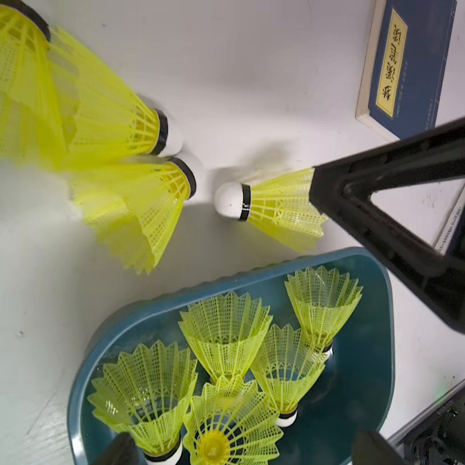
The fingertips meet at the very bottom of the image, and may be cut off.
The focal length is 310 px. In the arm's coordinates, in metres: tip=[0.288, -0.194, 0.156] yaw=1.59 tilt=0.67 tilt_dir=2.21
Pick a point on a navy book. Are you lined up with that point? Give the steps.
Navy book: pixel (409, 37)
Going straight down, the gripper lands at: (140, 331)
Gap right in the picture ≈ 0.283 m
Gap up in the picture ≈ 0.255 m
Picture right, in the arm's axes = (cos(yaw), sin(yaw)) = (cos(1.59), sin(1.59)) = (-0.019, 1.000)
Picture up, in the arm's axes = (-sin(yaw), cos(yaw)) = (-1.000, -0.019)
Move = gap right * picture right + gap up * picture up = 0.283 * (-0.019, 1.000) + 0.255 * (-1.000, -0.019) = (-0.260, 0.278) m
Goal = tip + move = (0.288, -0.194) + (-0.260, 0.278) = (0.028, 0.084) m
Length of the move = sqrt((-0.260)^2 + 0.278^2) = 0.381 m
Lined up (within 0.02 m)? 0.381 >= 0.02, so no
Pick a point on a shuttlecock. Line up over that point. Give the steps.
Shuttlecock: pixel (232, 436)
Going straight down, the gripper lands at: (140, 331)
Gap right in the picture ≈ 0.051 m
Gap up in the picture ≈ -0.070 m
Picture right, in the arm's axes = (cos(yaw), sin(yaw)) = (cos(1.59), sin(1.59)) = (-0.019, 1.000)
Picture up, in the arm's axes = (-sin(yaw), cos(yaw)) = (-1.000, -0.019)
Move = gap right * picture right + gap up * picture up = 0.051 * (-0.019, 1.000) + (-0.070) * (-1.000, -0.019) = (0.069, 0.052) m
Goal = tip + move = (0.288, -0.194) + (0.069, 0.052) = (0.357, -0.142) m
Length of the move = sqrt(0.069^2 + 0.052^2) = 0.086 m
Lined up before the move (within 0.02 m)? 0.086 >= 0.02, so no
